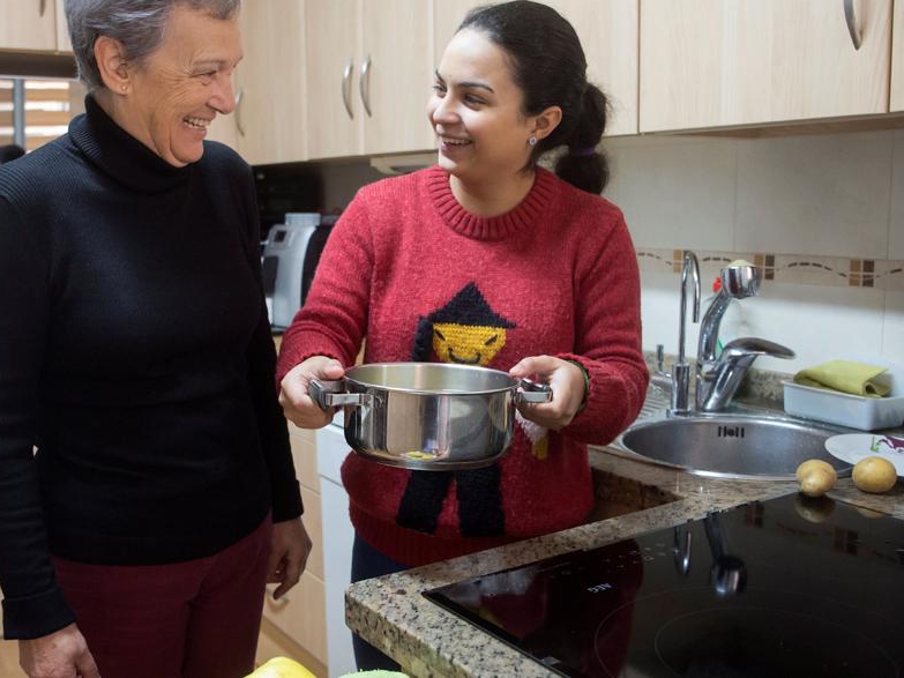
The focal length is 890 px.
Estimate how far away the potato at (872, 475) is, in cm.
117.3
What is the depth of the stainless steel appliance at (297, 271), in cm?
260.0
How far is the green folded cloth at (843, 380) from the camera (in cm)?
148.7
